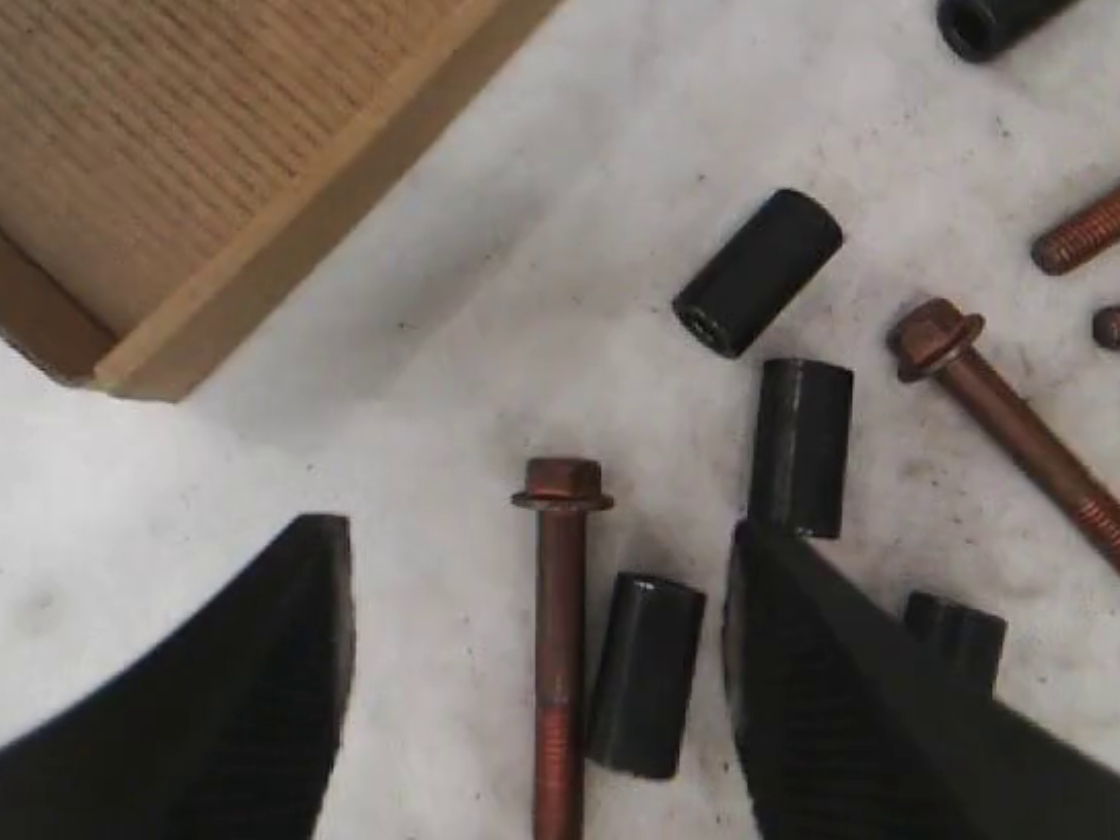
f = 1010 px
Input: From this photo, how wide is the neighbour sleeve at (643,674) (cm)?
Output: Approximately 1.7 cm.
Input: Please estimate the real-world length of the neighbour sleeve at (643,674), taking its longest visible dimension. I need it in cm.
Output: Approximately 3.5 cm.
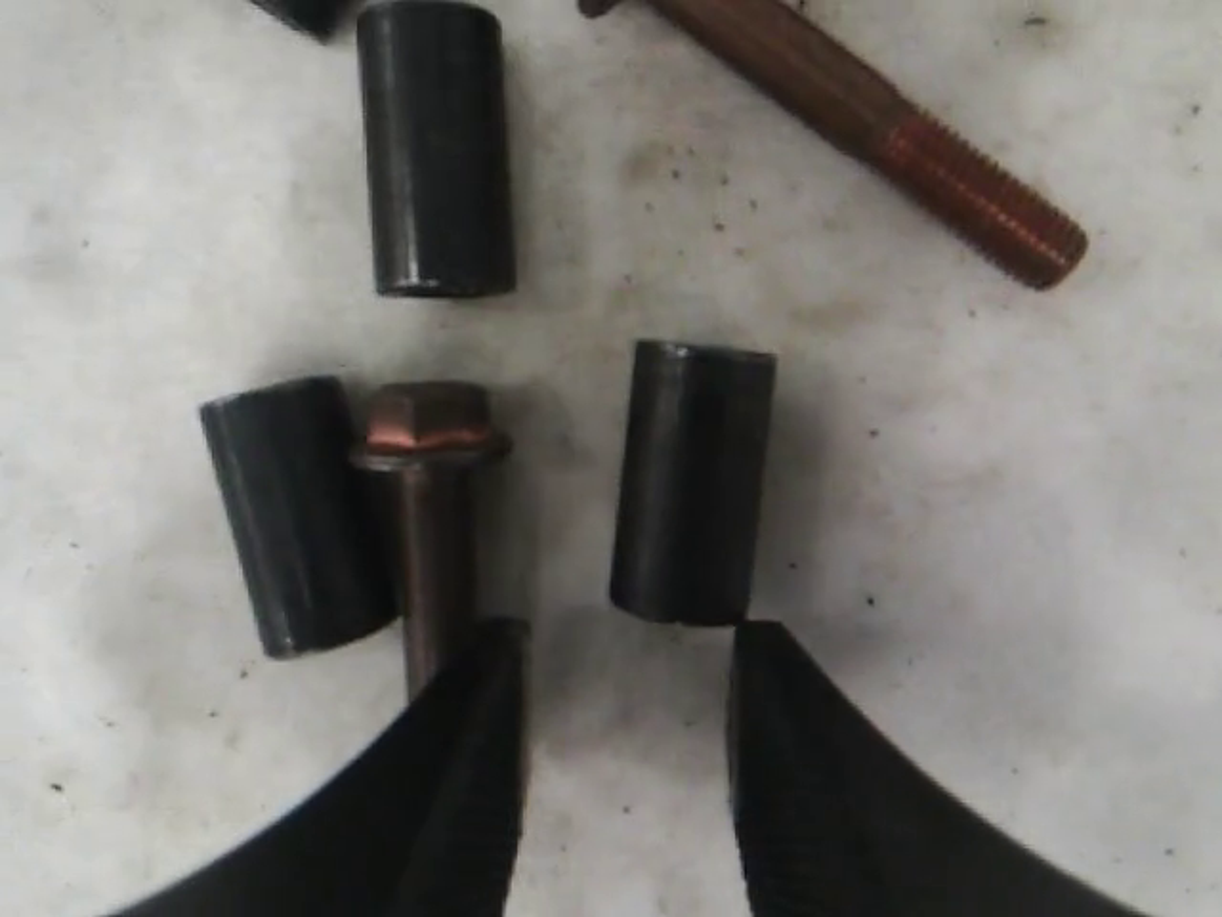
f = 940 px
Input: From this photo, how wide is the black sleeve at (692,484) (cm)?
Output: Approximately 1.7 cm.
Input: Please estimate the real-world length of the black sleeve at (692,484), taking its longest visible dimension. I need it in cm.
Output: Approximately 3.3 cm.
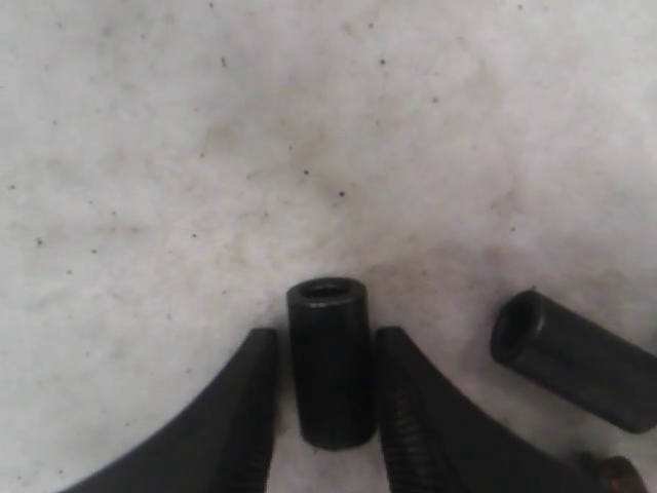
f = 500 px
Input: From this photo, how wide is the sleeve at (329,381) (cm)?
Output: Approximately 1.7 cm.
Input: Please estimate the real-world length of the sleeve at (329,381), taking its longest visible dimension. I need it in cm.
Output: Approximately 3.7 cm.
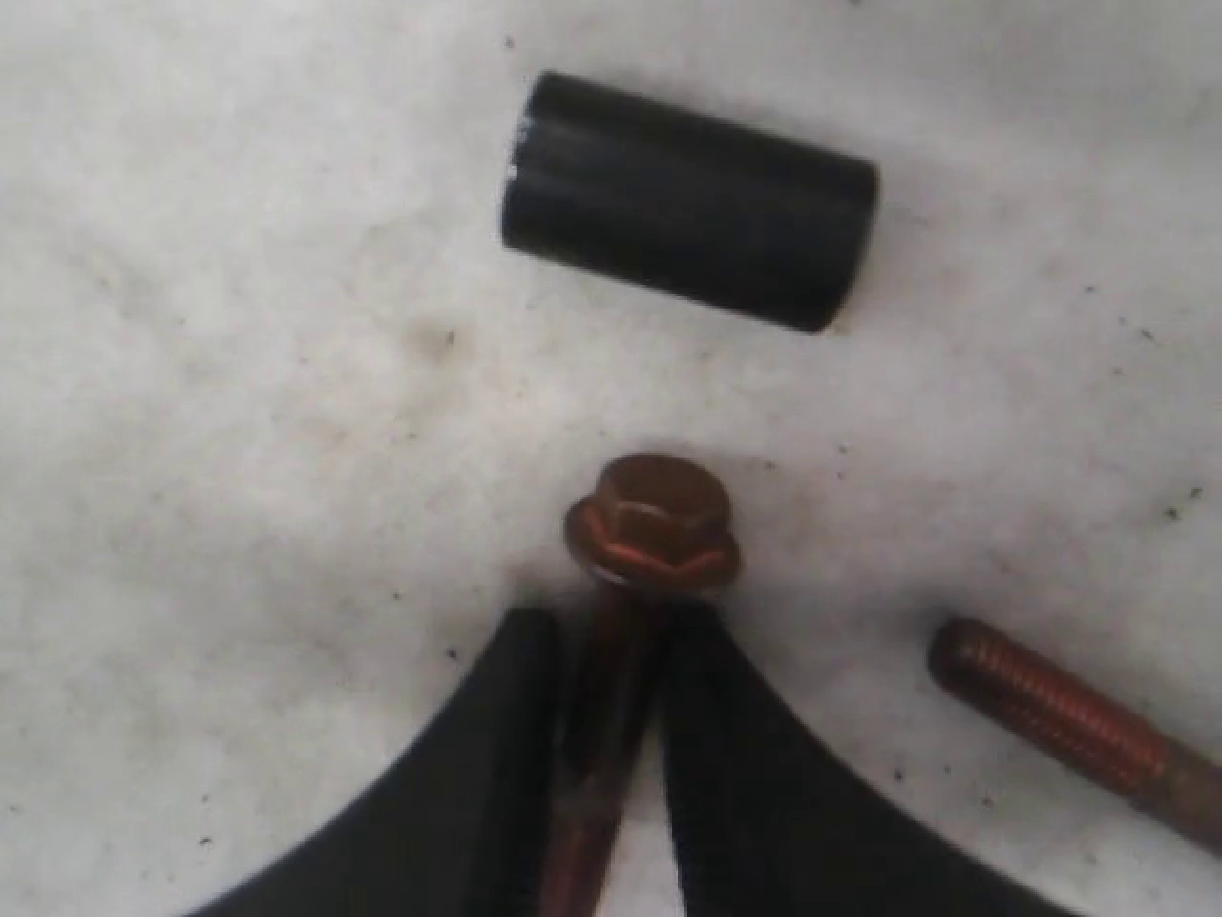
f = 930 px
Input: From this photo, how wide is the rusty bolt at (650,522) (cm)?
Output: Approximately 1.9 cm.
